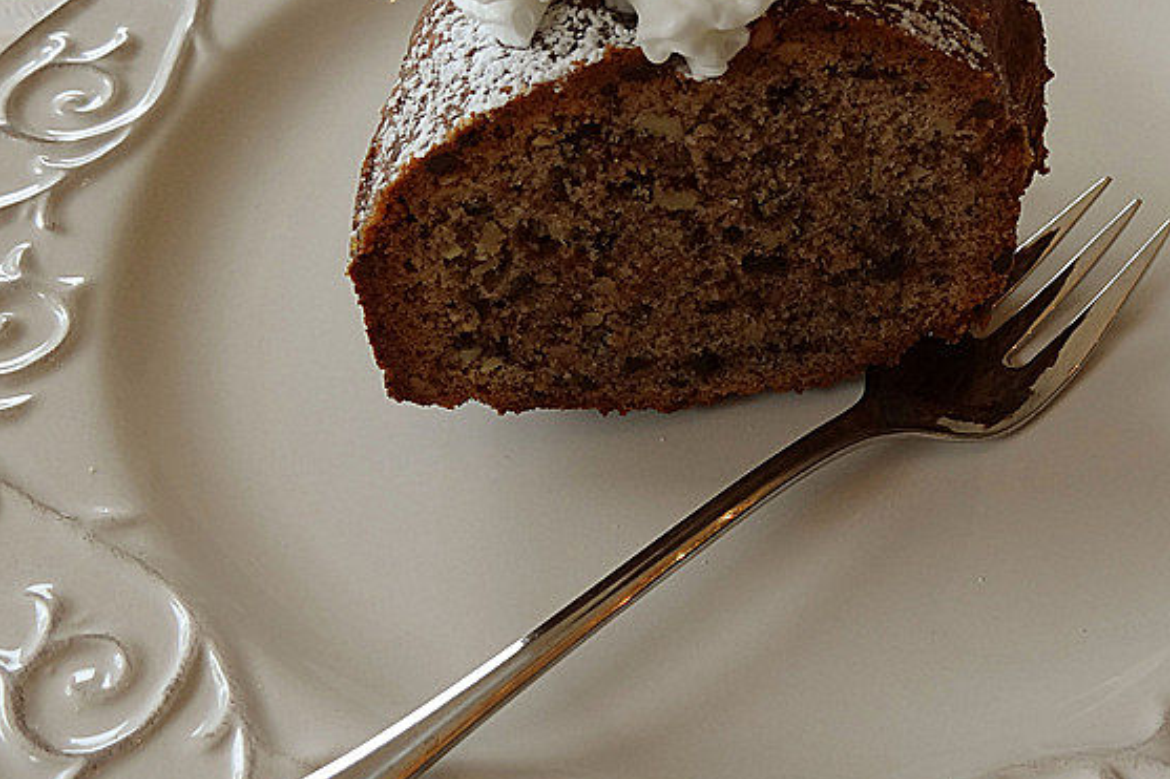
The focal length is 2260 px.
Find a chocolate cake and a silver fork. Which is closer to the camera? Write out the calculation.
Chocolate cake: pixel (708, 181), depth ≈ 26.4 cm
Silver fork: pixel (368, 775), depth ≈ 22.8 cm
Compare the depths: 22.8 < 26.4
Closer: silver fork
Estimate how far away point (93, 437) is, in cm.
26.3
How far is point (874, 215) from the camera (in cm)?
27.3
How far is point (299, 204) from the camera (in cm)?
29.7
